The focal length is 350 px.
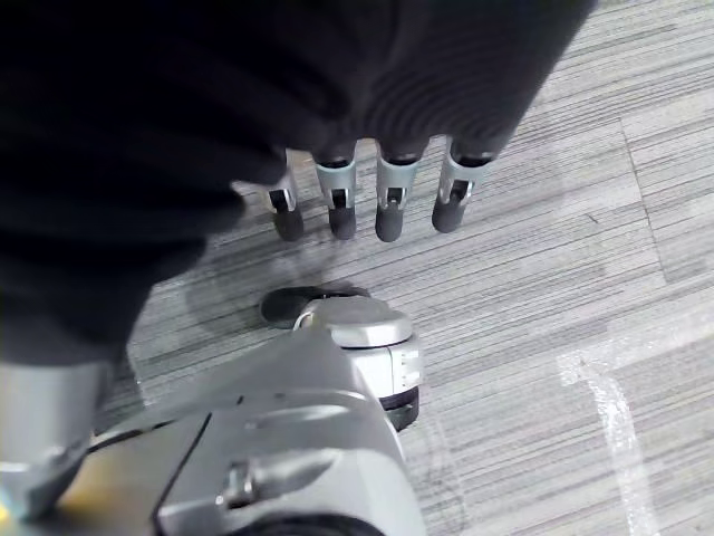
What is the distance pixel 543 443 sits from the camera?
0.631 metres

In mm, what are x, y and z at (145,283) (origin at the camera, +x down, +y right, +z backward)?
(0, -38, -69)

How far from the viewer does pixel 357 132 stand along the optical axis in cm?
6.9

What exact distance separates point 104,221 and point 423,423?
64.3 cm

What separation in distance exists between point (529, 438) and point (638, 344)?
0.257 metres

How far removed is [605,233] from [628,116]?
209 millimetres

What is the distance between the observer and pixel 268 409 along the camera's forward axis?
19.5cm

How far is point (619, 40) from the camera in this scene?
1.991 ft

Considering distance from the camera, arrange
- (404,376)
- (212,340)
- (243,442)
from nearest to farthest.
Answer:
1. (243,442)
2. (404,376)
3. (212,340)

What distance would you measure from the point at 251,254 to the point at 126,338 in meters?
0.500

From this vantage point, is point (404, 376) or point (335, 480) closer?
point (335, 480)

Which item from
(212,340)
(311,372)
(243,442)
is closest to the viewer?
(243,442)

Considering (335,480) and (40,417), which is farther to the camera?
(335,480)

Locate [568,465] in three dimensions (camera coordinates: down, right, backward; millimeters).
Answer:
(324, 408, -633)

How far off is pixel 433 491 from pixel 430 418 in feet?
0.430

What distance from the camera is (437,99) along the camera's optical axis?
6.3 cm

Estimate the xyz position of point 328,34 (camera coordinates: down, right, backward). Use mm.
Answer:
(-34, -2, -48)

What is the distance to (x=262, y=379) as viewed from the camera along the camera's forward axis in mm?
235

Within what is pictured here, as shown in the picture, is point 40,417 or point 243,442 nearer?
point 40,417

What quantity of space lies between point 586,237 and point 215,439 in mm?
685

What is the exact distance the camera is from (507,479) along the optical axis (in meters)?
0.630

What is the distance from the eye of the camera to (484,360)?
0.623 metres

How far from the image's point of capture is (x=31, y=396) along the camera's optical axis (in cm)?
11.2
